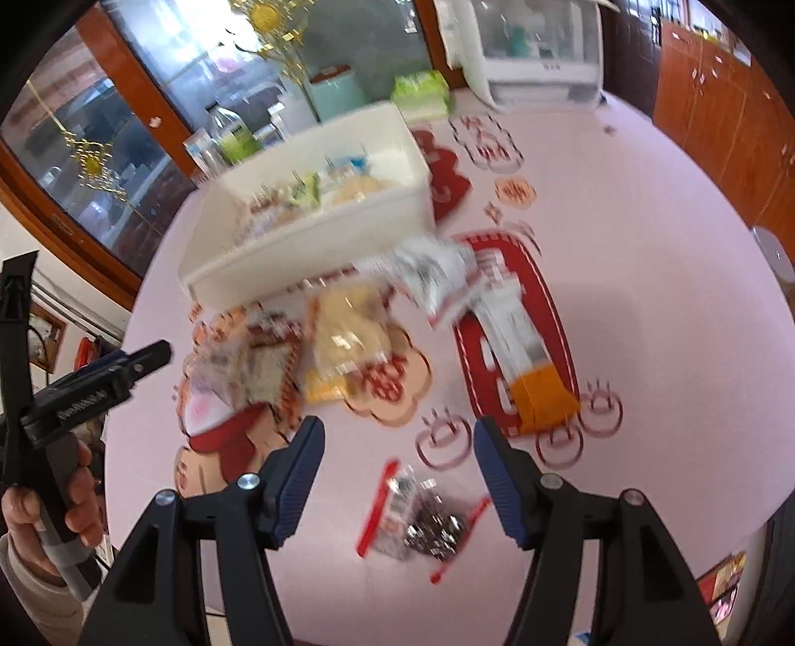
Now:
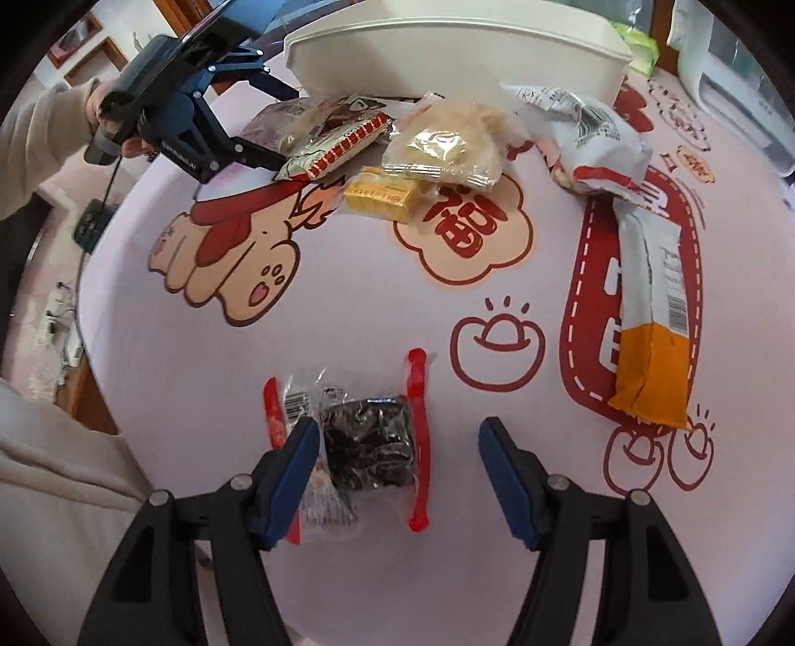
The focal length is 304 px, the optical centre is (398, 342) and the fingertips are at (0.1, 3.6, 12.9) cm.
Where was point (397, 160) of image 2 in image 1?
[325, 365]
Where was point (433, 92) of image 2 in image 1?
[308, 280]
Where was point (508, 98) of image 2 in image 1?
[365, 275]
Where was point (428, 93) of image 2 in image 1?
[305, 281]
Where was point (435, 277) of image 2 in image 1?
[388, 425]
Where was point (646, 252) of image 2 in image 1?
[499, 330]
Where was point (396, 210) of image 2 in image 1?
[343, 396]
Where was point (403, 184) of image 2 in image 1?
[338, 379]
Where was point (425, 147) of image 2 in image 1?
[337, 351]
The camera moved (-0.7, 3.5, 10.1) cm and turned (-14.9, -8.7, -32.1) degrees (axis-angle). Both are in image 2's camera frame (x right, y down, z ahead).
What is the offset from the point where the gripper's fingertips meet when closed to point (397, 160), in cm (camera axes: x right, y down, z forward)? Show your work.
In image 1: (325, 365)
Lens distortion: too large to triangulate
Depth ≈ 14.5 cm
Right of the camera ≈ -0.1 cm
Down from the camera ≈ -9.9 cm
Offset = (right, down, depth) - fingertips = (-0.1, -9.9, 14.5) - (0.1, 3.6, 12.9) = (-0.2, -13.5, 1.6) cm
Between the fingers? no
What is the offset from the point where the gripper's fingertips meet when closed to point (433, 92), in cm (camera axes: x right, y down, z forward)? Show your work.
In image 1: (308, 280)
Lens distortion: too large to triangulate
Depth ≈ 19.4 cm
Right of the camera ≈ 2.9 cm
Down from the camera ≈ -21.3 cm
Offset = (right, down, depth) - fingertips = (2.9, -21.3, 19.4) - (0.1, 3.6, 12.9) = (2.8, -24.9, 6.5) cm
Between the fingers? no
